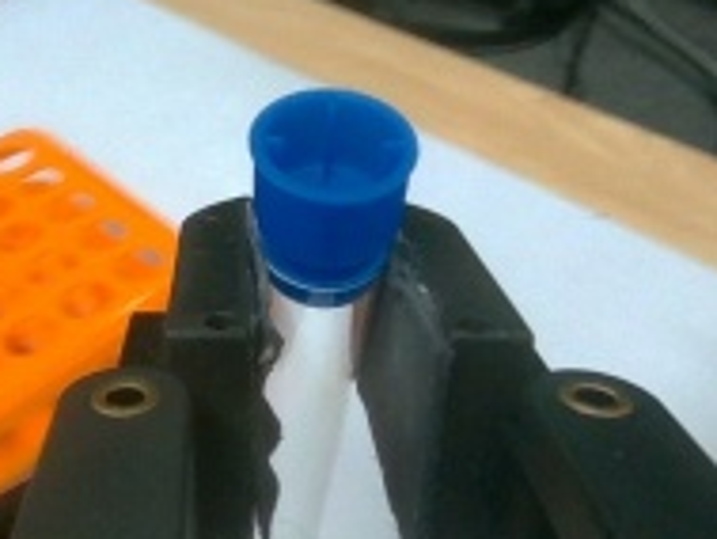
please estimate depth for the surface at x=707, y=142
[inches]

57.2

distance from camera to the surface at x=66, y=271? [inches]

11.1

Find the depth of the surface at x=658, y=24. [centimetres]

171.3

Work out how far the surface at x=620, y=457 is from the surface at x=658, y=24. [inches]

71.4

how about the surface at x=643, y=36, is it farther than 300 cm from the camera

no

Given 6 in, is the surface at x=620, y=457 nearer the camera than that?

yes

